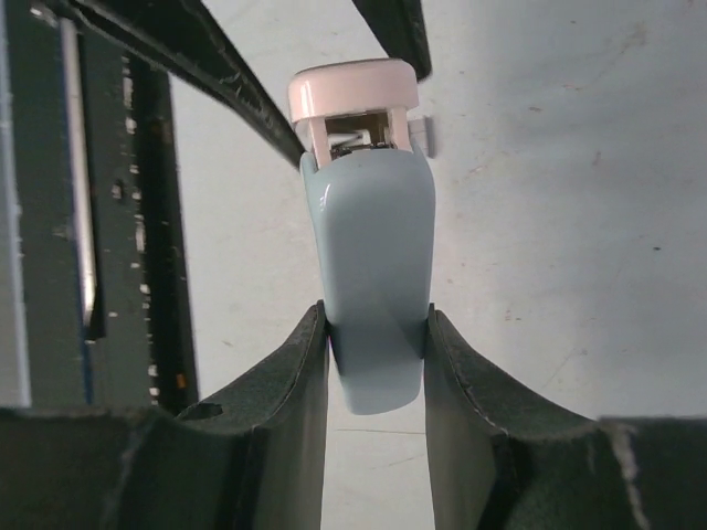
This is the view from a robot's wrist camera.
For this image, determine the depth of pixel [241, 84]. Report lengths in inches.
4.6 inches
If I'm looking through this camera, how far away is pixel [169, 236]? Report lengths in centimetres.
32.3 centimetres
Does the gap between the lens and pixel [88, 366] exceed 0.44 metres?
no
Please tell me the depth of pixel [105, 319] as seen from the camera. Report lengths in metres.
0.335 metres
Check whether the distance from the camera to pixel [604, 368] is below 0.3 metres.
yes
